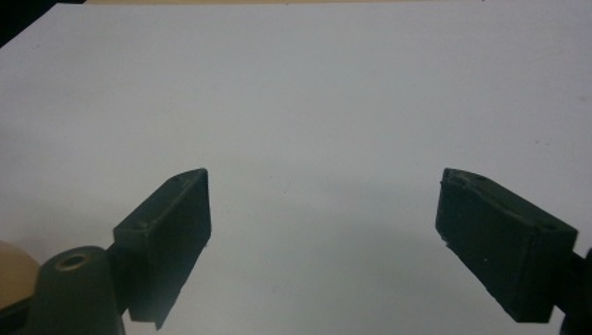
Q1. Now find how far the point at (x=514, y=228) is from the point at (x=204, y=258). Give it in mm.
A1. 172mm.

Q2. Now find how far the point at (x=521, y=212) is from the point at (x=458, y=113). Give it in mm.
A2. 170mm.

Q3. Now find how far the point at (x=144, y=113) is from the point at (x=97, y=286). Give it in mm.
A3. 267mm.

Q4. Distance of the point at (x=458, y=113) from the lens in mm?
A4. 217mm.

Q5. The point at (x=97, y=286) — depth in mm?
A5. 54mm.

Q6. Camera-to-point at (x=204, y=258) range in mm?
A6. 193mm.

